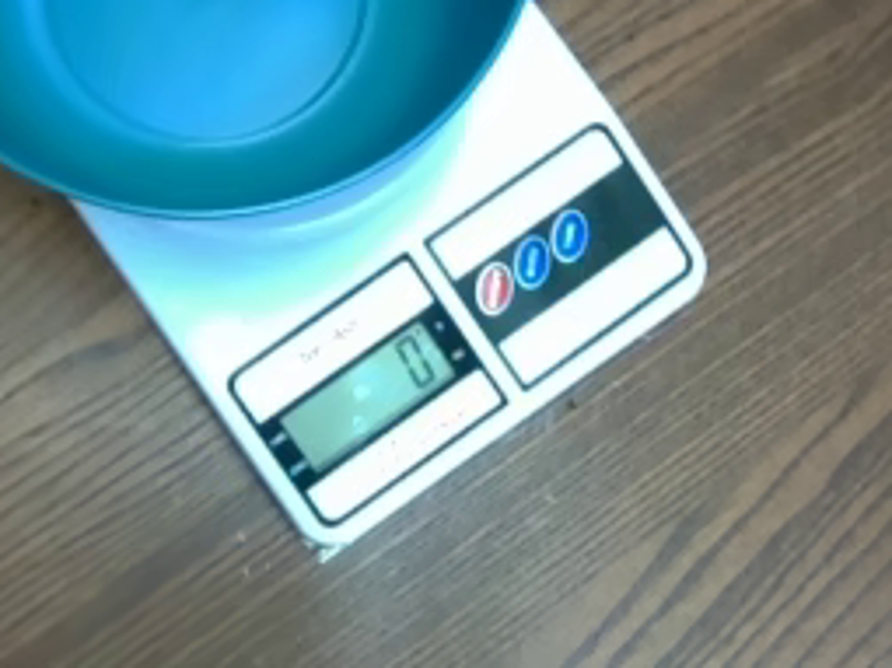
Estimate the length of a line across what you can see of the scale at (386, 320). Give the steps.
True span: about 15.2 cm
Edges: (202, 385), (610, 108)
Apparent span = sqrt((610 - 202)^2 + (385 - 108)^2) = 493 px
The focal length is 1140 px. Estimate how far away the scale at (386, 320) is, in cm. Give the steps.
Depth = focal length * true span / apparent span = 1140 * 15.2 / 493 = 35.1 cm
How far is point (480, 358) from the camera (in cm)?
34.6
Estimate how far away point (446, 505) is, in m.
0.359
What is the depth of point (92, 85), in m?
0.336
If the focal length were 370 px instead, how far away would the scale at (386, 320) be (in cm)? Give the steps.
Depth = focal length * true span / apparent span = 370 * 15.2 / 493 = 11.4 cm
